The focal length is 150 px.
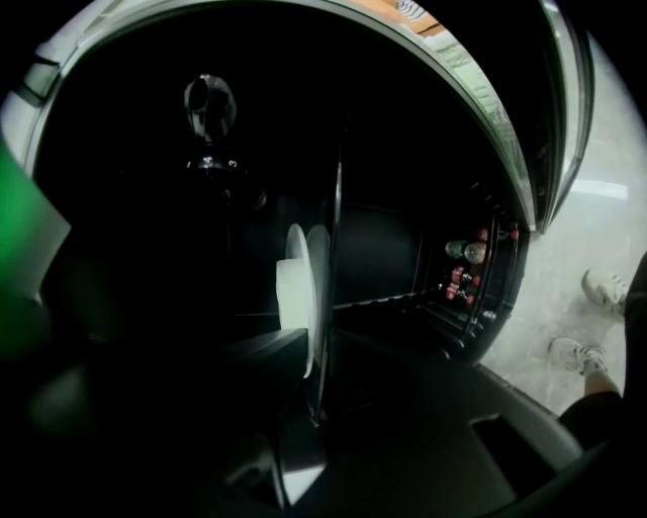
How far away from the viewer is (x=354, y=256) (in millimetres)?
388

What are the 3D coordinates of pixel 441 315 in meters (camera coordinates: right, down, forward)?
(0.345, 0.167, 0.367)

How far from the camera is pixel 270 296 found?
13.44 inches

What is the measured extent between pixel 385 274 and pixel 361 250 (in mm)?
114

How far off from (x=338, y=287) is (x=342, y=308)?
0.06 m

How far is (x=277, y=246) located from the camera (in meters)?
0.33

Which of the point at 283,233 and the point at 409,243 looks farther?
the point at 409,243

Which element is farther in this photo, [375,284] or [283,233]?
[375,284]

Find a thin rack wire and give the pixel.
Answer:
(330, 284)

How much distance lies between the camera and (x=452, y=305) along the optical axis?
411 mm

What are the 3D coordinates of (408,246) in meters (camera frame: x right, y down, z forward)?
(0.260, -0.035, 0.428)

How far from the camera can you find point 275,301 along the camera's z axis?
34.5 cm

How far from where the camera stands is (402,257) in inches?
16.94

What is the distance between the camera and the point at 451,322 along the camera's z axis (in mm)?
330

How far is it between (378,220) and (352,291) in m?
0.21

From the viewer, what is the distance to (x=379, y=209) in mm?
378

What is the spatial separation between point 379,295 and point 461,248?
28.9 cm
